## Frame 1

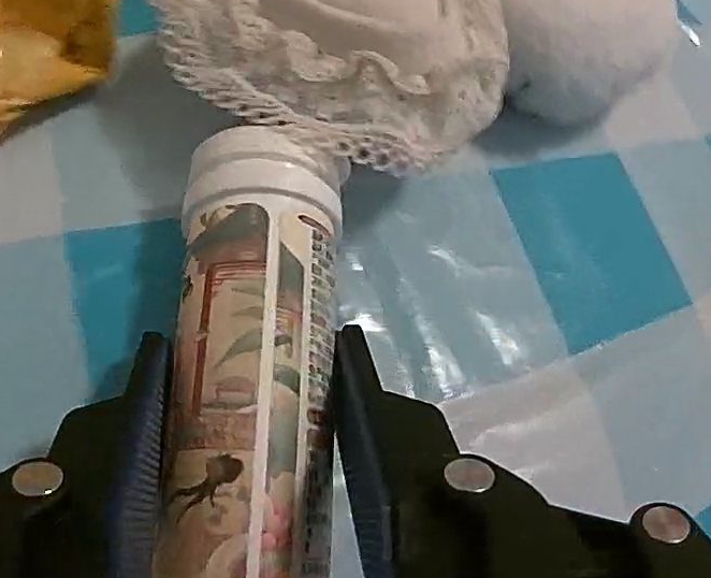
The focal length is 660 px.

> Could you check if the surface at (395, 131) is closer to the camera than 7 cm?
No
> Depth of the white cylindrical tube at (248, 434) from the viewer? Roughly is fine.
10 cm
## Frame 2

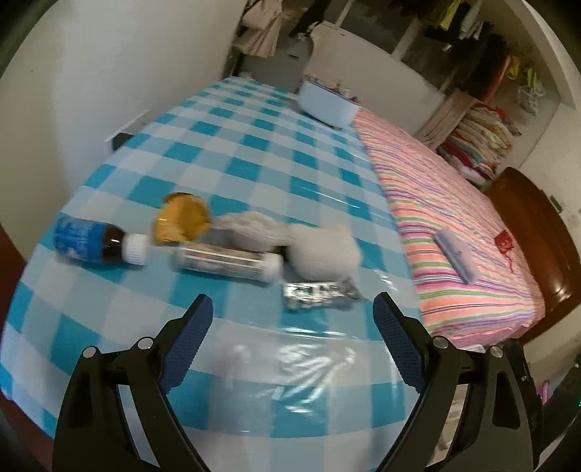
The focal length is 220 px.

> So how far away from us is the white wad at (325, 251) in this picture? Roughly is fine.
24 cm
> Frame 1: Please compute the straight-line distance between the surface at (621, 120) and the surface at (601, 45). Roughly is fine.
4 cm
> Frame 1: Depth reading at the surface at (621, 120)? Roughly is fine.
22 cm
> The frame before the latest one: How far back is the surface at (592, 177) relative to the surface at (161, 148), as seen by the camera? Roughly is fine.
5 cm
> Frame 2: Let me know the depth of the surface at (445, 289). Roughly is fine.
36 cm
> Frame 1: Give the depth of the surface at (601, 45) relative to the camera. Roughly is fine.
19 cm
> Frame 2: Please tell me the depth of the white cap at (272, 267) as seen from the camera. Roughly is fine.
22 cm
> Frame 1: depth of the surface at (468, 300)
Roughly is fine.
16 cm
